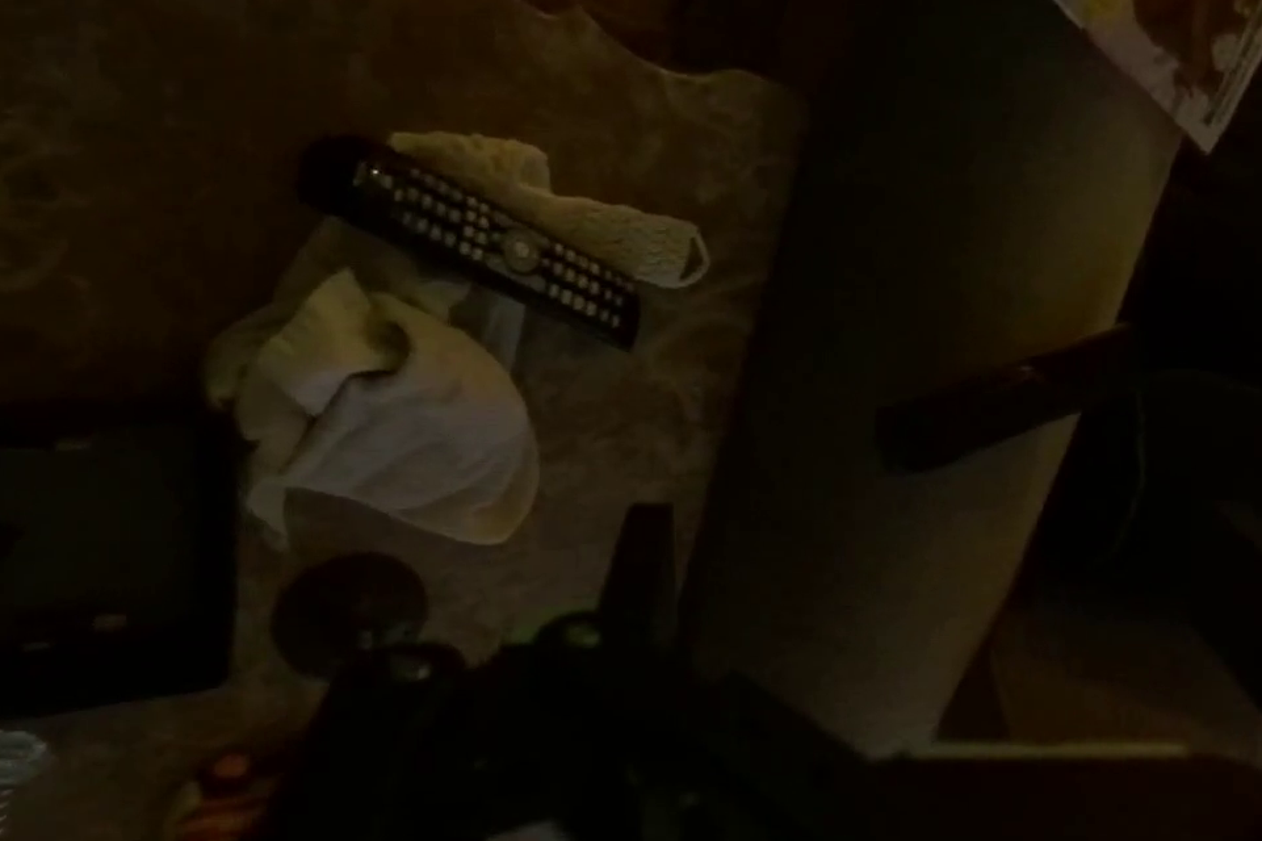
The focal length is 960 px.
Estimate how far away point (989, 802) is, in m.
0.088
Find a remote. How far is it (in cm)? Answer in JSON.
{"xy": [367, 185], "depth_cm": 49.5}
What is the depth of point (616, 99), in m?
0.597
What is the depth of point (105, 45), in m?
0.460
